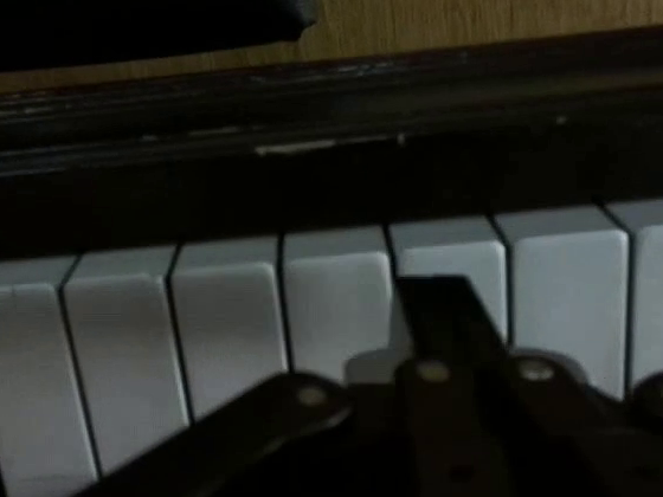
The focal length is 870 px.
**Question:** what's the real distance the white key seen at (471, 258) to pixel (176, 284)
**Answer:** 0.060 m.

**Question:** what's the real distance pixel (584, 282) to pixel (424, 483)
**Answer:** 0.096 m.

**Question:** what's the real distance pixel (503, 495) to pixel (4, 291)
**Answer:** 0.119 m.

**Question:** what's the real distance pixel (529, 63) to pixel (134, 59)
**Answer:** 0.268 m.

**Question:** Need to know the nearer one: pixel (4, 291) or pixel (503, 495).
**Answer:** Pixel (503, 495).

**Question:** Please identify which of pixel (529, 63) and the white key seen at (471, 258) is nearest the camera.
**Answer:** The white key seen at (471, 258).

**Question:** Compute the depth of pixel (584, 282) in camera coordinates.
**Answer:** 0.180 m.

